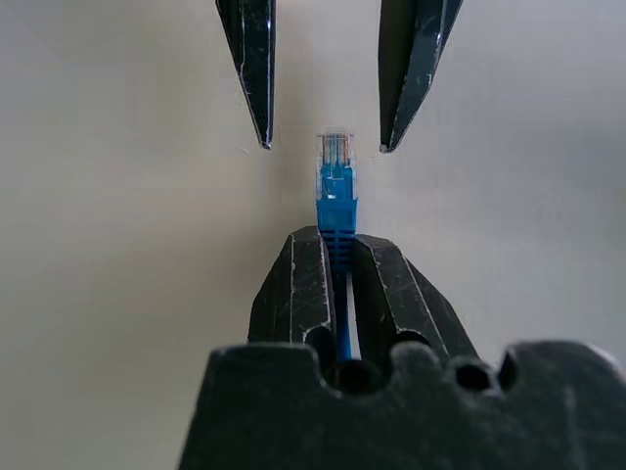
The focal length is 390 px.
- whether the spot at pixel (346, 211) is farther from the viewer than the spot at pixel (528, 206)
Answer in JSON.
- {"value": false}
- Tell me how far into the scene the spot at pixel (452, 175) sits, measured from the camera. Give it in centimetres. Answer in JSON.
- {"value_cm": 12.7}
- Find the distance between the spot at pixel (290, 273) and the camera. Give it in centimetres. Answer in JSON.
- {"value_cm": 7.3}
- Hey, which is nearer the camera, the spot at pixel (242, 49) or the spot at pixel (451, 247)? Answer in JSON.
- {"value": "spot at pixel (242, 49)"}
- camera to the spot at pixel (285, 422) distance pls
Give it in centimetres. Answer in JSON.
- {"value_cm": 4.7}
- Please determine how far apart the spot at pixel (346, 211) and the spot at pixel (285, 422) are. Give it in centimetres. Answer in JSON.
- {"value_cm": 6.2}
- How long would a straight line from the spot at pixel (242, 49) to the spot at pixel (451, 247) be? Give it in centimetres. Answer in JSON.
- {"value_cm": 8.1}
